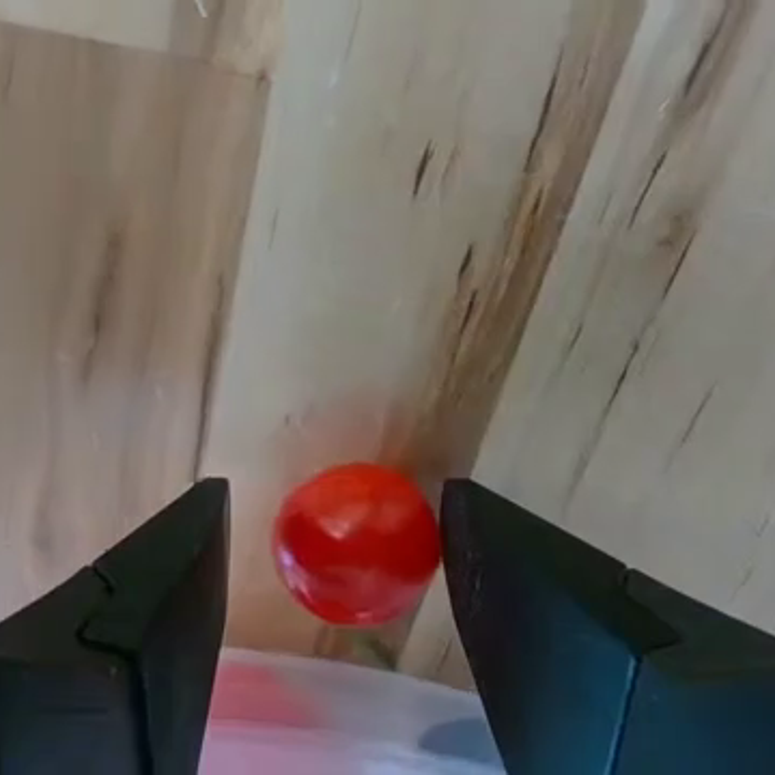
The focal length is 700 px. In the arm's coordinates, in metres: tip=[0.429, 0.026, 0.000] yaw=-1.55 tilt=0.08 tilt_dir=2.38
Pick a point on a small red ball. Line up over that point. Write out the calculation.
Small red ball: pixel (354, 541)
Where the gripper would land: (349, 515)
Gap right in the picture ~ 0.001 m
Gap up in the picture ~ -0.001 m
Picture right, in the arm's axes = (cos(yaw), sin(yaw)) = (cos(-1.55), sin(-1.55)) = (0.021, -1.000)
Picture up, in the arm's axes = (-sin(yaw), cos(yaw)) = (1.000, 0.021)
Move = gap right * picture right + gap up * picture up = 0.001 * (0.021, -1.000) + (-0.001) * (1.000, 0.021) = (-0.001, -0.001) m
Target = tip + move = (0.429, 0.026) + (-0.001, -0.001) = (0.428, 0.025) m
Distance to move = sqrt((-0.001)**2 + (-0.001)**2) = 0.001 m
Lined up before moving (within 0.02 m)? 0.001 < 0.02, so yes
